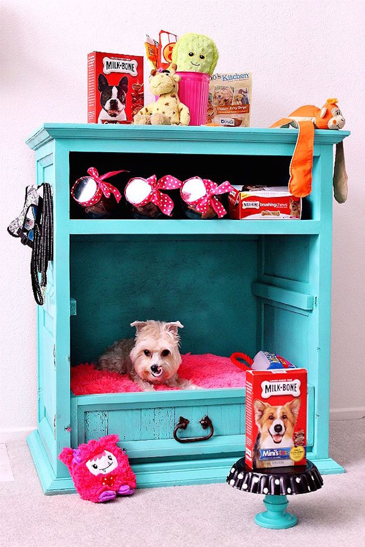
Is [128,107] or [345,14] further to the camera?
[345,14]

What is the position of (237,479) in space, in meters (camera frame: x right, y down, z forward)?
(0.13, 0.48, 1.58)

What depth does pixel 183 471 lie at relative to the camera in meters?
1.92

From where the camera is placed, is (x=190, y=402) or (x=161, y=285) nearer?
(x=190, y=402)

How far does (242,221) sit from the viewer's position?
1.90 metres

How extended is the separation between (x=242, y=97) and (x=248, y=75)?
0.07m

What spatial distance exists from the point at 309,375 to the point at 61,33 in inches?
54.5

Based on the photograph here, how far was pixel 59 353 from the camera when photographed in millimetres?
1834

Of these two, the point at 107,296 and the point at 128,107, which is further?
the point at 107,296

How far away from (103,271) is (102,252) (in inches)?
2.5

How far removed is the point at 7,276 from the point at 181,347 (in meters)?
0.66

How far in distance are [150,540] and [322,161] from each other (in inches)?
44.1

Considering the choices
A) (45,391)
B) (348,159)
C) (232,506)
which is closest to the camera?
(232,506)

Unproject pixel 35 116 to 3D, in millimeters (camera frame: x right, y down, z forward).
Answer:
(-495, -526, 2287)

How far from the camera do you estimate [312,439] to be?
2.00 metres

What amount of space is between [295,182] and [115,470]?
0.93 meters

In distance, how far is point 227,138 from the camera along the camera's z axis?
188cm

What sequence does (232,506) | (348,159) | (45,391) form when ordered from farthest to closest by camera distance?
(348,159) > (45,391) > (232,506)

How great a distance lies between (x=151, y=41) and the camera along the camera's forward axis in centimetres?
212

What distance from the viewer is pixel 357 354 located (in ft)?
8.65

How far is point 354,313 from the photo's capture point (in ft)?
8.58

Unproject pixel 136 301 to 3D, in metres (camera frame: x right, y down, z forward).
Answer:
(-0.16, 0.10, 2.39)

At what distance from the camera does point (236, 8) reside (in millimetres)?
2428
